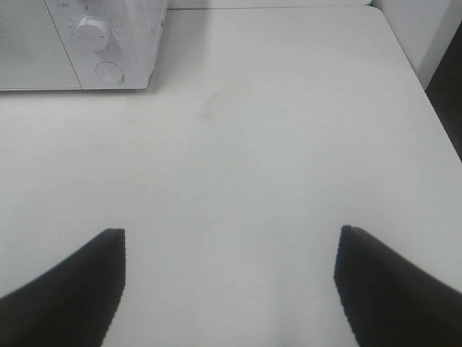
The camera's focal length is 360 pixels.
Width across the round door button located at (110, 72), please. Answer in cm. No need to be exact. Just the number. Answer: 3
